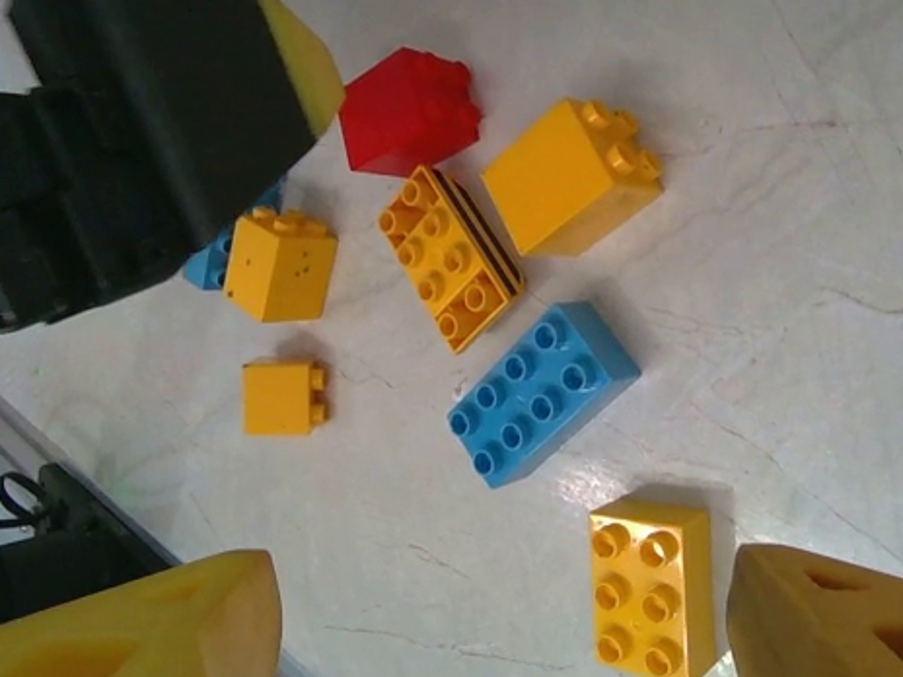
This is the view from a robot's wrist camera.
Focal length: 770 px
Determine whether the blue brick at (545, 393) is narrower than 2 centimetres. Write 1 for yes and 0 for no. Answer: 0
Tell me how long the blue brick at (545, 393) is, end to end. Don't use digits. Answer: seven centimetres
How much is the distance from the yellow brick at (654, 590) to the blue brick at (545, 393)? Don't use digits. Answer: seven centimetres
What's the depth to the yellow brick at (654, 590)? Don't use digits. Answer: twenty-two centimetres
